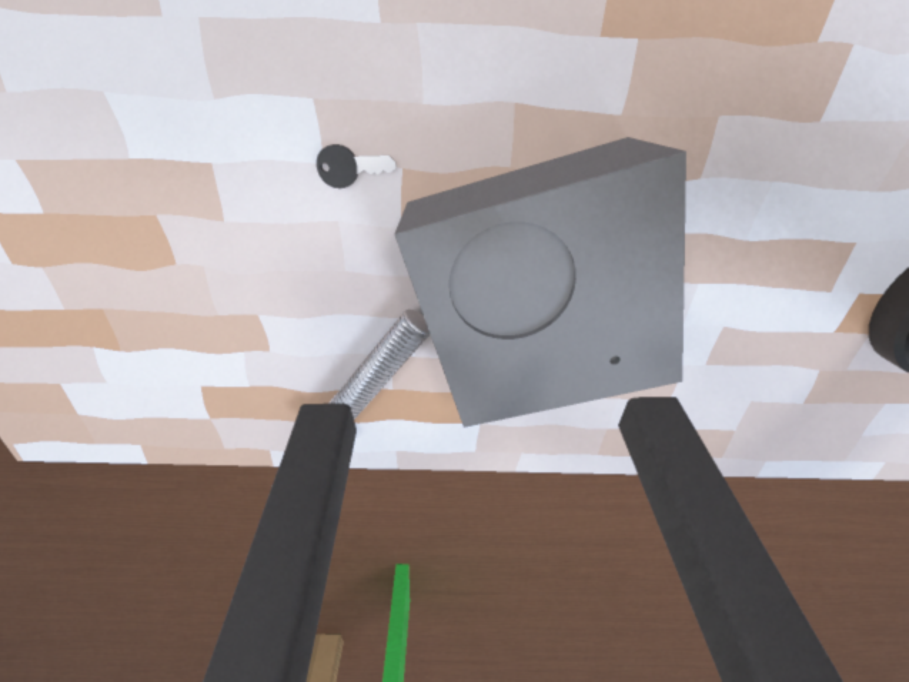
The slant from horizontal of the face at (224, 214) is 0°.
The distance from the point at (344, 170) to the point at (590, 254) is 12.3 cm.
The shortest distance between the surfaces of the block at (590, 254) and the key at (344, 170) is 1.6 cm.
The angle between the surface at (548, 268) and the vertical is 90°.
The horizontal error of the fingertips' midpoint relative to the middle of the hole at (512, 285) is 1.7 cm.
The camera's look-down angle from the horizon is 59°.
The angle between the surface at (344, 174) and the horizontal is 0°.
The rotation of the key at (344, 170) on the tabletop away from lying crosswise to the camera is 7°.
